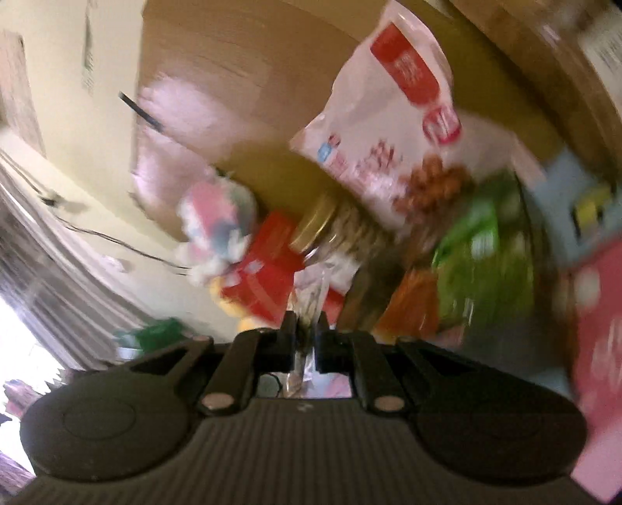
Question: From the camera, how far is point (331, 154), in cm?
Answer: Somewhere near 33.2 centimeters.

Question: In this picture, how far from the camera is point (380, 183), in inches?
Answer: 12.1 inches.

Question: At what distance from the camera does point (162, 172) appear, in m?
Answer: Somewhere near 0.559 meters.

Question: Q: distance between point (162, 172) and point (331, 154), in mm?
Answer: My estimate is 414 millimeters.

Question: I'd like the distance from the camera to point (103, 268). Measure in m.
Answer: Estimated at 0.840 meters.

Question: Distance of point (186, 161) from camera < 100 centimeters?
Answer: yes

